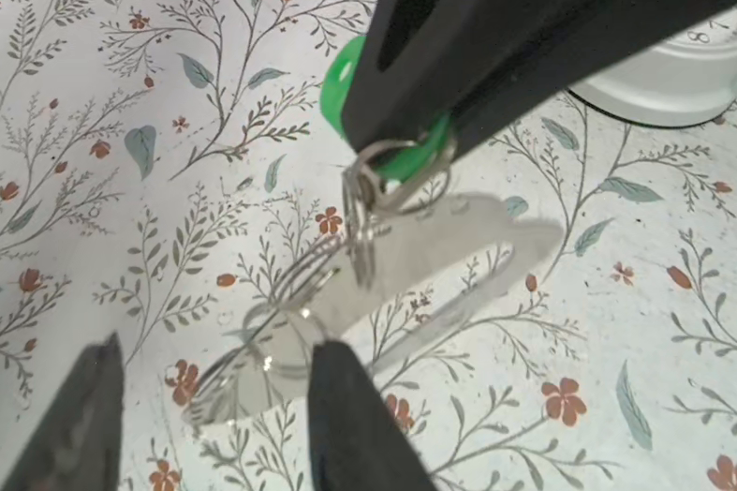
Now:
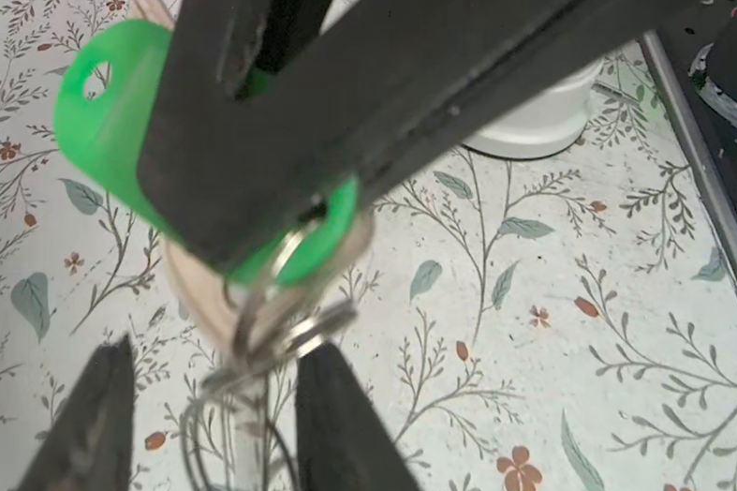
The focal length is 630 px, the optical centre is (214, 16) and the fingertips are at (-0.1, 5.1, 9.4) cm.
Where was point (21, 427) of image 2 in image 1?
[117, 241]
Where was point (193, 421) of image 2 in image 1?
[260, 274]
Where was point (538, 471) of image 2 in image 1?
[583, 404]
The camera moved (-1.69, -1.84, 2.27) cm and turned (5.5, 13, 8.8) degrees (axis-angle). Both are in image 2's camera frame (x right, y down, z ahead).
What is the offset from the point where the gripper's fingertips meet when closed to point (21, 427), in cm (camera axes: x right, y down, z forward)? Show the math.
Match in image 1: (117, 241)
Lens distortion: small, but non-square pixels can throw off triangulation
Depth ~ 28.6 cm
Right of the camera ~ -8.7 cm
Down from the camera ~ 17.5 cm
Offset = (right, down, depth) - fingertips = (-8.7, 17.5, 28.6) - (-0.1, 5.1, 9.4) = (-8.6, 12.4, 19.2) cm
Between the fingers? no
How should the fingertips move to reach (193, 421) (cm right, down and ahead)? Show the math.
Match in image 1: (260, 274)
Lens distortion: small, but non-square pixels can throw off triangulation
Depth ~ 27.7 cm
Right of the camera ~ -0.9 cm
Down from the camera ~ 16.7 cm
Offset = (right, down, depth) - fingertips = (-0.9, 16.7, 27.7) - (-0.1, 5.1, 9.4) = (-0.8, 11.6, 18.3) cm
Between the fingers? no
